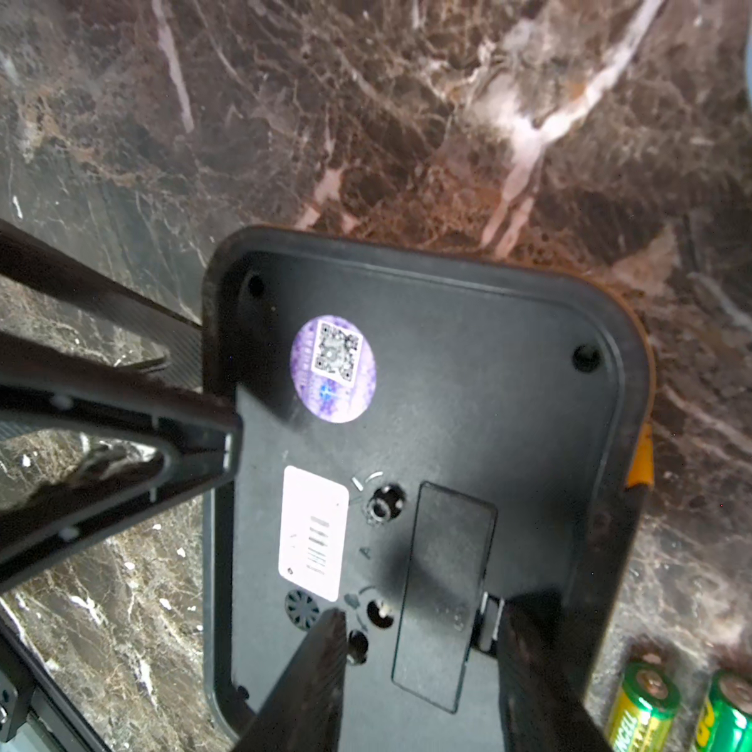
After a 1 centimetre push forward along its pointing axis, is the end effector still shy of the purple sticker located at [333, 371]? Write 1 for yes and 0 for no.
1
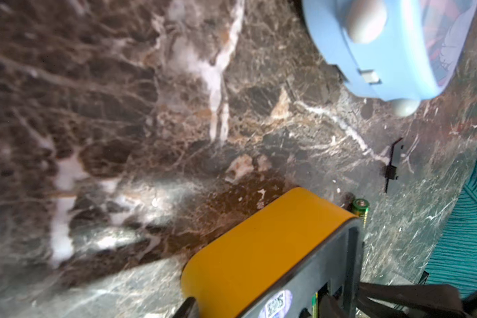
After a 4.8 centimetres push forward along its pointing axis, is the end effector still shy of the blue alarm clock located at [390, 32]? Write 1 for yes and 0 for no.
0
